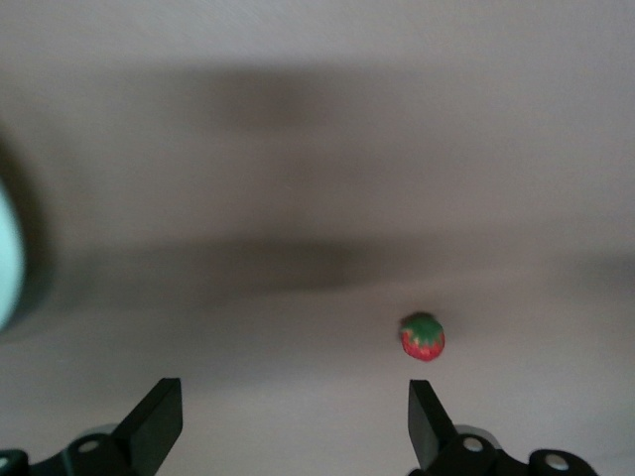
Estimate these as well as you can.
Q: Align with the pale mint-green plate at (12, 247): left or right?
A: left
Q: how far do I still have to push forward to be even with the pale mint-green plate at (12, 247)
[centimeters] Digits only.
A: 4.5
